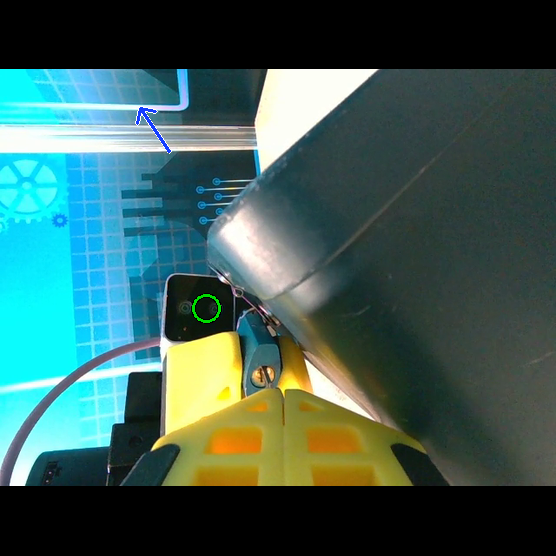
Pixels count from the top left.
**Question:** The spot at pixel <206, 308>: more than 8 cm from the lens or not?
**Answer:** Yep.

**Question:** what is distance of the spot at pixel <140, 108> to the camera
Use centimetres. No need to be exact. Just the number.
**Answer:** 68

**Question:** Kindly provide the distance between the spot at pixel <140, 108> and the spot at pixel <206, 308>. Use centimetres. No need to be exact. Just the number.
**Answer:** 65

